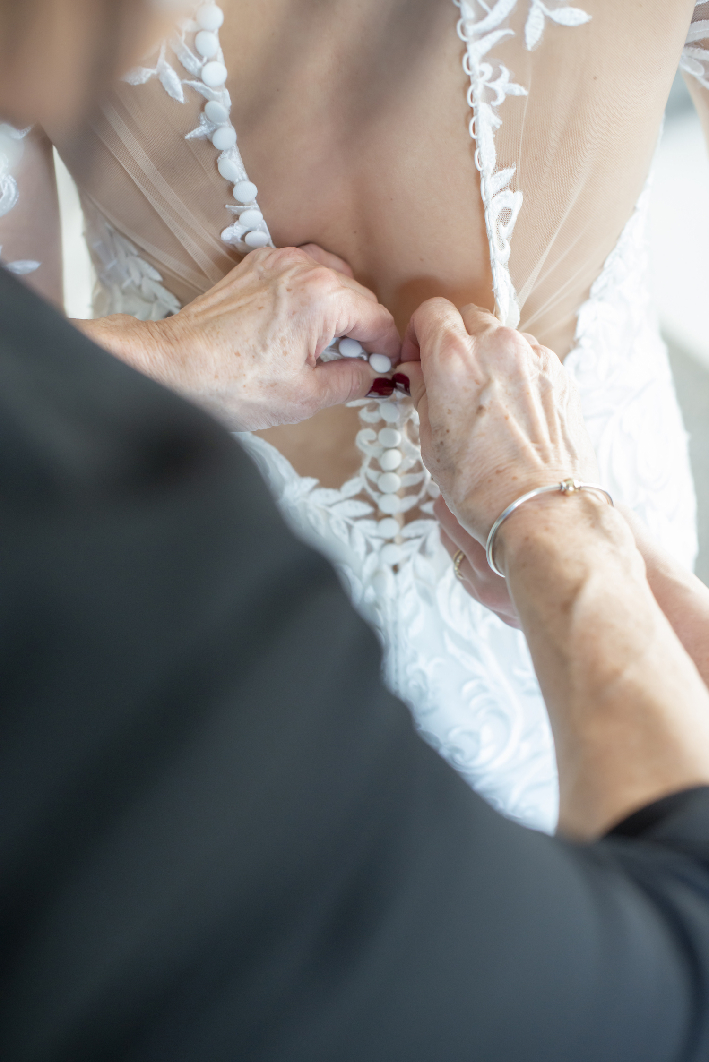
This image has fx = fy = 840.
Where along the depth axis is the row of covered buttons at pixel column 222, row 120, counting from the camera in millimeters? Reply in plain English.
From where the picture was taken, the row of covered buttons at pixel column 222, row 120 is about 402 mm away.
